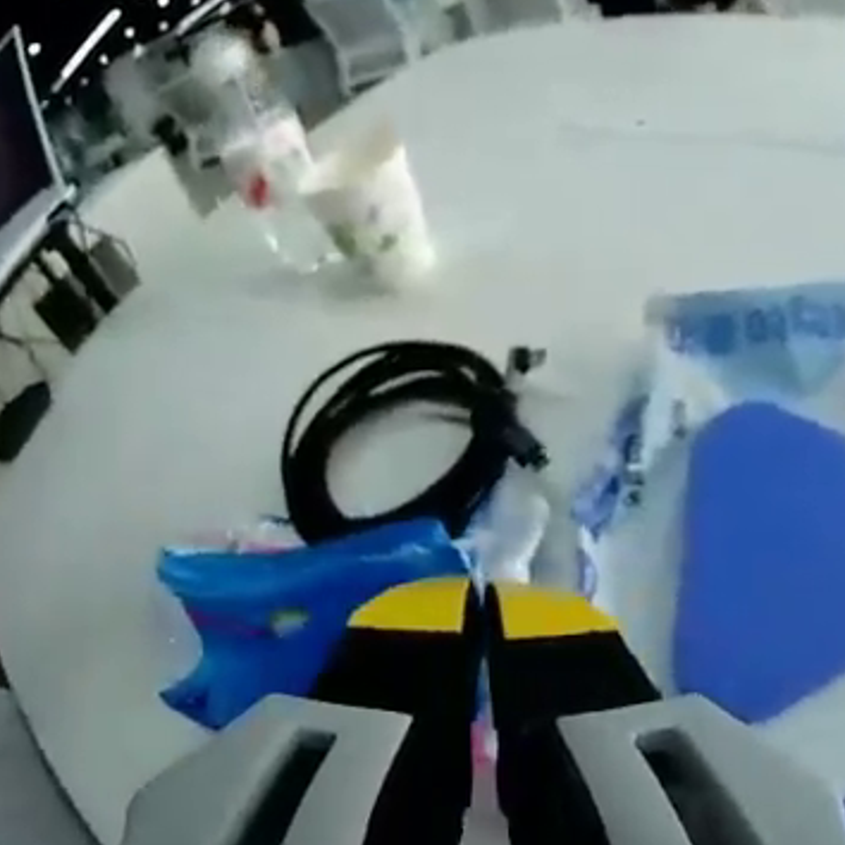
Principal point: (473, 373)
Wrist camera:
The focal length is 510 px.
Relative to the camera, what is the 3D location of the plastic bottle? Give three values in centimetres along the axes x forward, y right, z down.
(28.5, -13.7, -13.3)
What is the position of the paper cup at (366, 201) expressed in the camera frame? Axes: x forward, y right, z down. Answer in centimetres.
(25.6, -6.0, -8.4)
